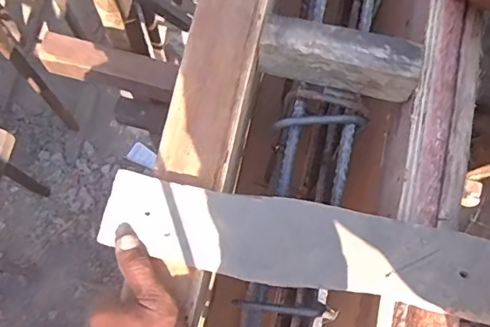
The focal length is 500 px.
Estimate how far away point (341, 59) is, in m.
0.460
